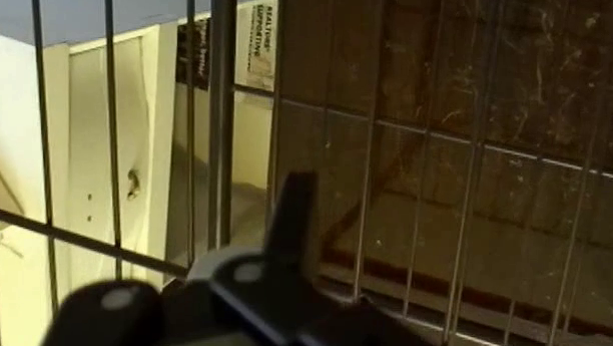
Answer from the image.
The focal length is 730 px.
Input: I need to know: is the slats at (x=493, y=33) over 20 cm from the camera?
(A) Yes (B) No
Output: (A) Yes
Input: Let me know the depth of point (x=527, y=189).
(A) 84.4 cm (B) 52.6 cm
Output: (B) 52.6 cm
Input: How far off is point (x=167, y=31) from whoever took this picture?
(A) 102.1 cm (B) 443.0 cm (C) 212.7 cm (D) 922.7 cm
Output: (A) 102.1 cm
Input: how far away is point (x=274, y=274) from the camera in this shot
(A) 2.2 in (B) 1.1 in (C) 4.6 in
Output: (C) 4.6 in
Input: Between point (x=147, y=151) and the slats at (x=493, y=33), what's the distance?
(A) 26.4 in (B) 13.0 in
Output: (A) 26.4 in
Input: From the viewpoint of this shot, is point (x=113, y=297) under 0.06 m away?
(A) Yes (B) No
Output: (B) No
